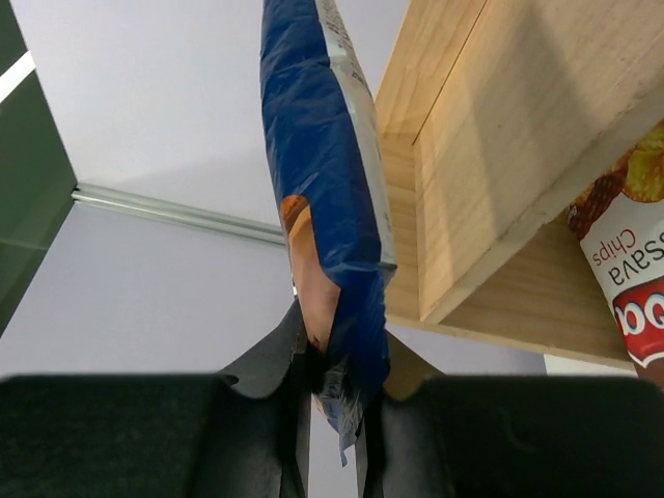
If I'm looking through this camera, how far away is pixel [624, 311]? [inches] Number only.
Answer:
11.5
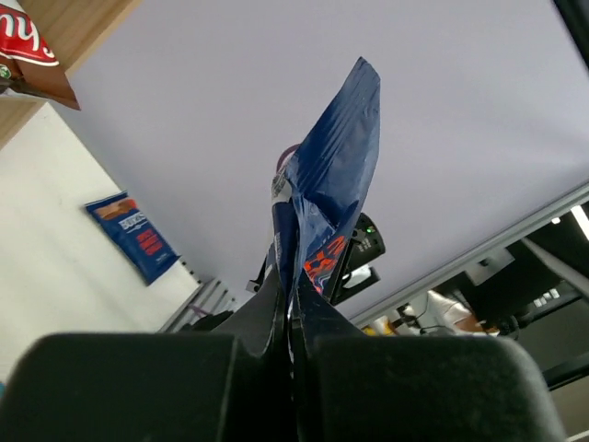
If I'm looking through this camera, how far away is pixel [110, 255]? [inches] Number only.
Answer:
26.7
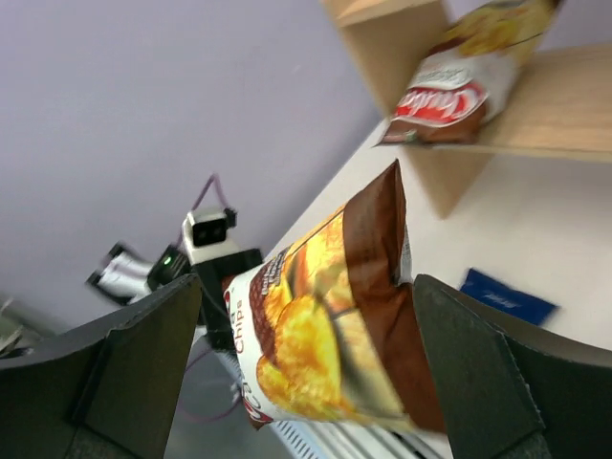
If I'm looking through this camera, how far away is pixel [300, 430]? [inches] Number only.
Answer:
24.6
